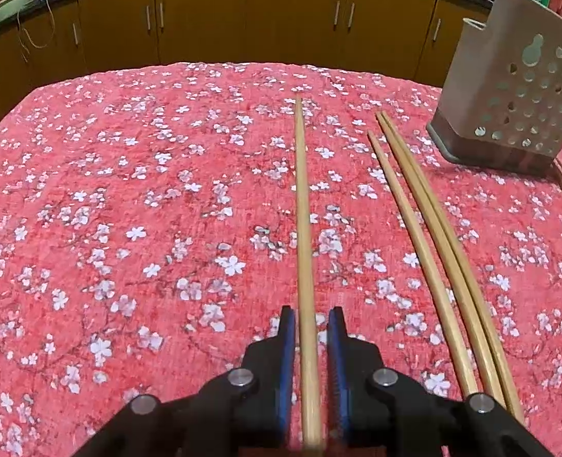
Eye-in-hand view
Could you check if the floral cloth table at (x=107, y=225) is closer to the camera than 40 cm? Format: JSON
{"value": true}
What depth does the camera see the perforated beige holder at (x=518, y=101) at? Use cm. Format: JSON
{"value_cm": 17}
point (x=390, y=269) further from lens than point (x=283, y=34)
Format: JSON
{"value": false}
